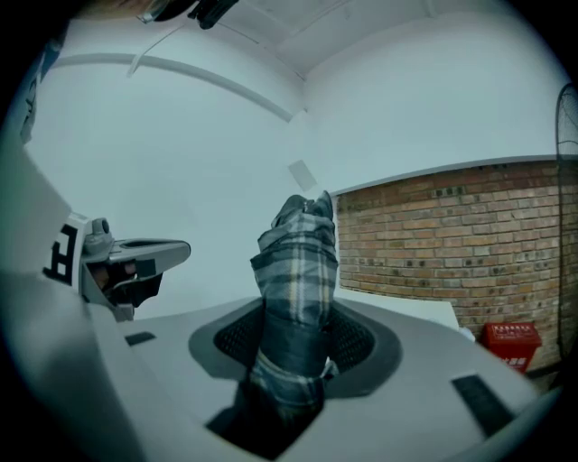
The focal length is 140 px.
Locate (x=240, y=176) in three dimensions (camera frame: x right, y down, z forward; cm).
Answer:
(-29.2, -30.4, 72.1)

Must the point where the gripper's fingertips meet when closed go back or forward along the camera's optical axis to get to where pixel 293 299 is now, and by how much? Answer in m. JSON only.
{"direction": "back", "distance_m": 0.025}

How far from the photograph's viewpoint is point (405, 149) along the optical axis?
58.3 centimetres

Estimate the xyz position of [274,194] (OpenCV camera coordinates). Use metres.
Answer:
(-0.119, -0.234, 0.884)

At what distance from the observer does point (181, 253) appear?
15.2 centimetres

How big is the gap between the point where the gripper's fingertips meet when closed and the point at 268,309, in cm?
2.2

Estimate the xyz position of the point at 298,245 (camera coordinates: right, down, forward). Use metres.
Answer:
(0.004, 0.011, 0.091)

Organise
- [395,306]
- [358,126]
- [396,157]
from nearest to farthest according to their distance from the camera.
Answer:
1. [395,306]
2. [396,157]
3. [358,126]

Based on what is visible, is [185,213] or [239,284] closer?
[185,213]

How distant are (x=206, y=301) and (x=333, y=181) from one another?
1.064m

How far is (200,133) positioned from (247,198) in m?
0.451

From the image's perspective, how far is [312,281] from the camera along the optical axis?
84 millimetres

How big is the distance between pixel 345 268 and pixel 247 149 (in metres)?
1.096

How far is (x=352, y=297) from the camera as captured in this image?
0.676 metres

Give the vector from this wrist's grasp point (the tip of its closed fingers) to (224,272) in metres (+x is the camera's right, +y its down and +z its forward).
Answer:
(-0.326, 0.161, 0.509)

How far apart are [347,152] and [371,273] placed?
34.70 inches

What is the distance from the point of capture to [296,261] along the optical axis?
3.47 inches

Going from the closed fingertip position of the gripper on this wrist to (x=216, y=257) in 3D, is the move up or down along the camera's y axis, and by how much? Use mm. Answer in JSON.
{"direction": "down", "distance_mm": 81}

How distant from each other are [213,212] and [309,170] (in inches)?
26.98

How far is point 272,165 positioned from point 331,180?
443 mm

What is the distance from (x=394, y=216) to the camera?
772 mm

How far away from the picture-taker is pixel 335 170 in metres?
0.926

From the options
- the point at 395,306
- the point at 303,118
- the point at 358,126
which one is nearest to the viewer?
the point at 395,306

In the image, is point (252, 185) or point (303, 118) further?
point (303, 118)

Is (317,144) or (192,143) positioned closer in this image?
(192,143)

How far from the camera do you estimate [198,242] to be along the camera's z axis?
1.790ft

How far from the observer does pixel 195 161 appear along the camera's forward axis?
0.546 m
